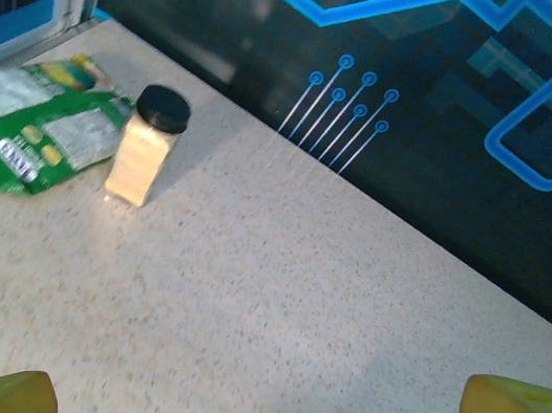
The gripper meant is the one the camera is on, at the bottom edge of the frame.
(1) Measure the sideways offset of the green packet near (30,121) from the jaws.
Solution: left 0.196 m
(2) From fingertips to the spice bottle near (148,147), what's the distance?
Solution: about 0.273 m
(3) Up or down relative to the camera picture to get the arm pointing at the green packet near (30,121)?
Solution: up
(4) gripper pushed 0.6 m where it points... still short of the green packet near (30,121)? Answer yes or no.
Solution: no
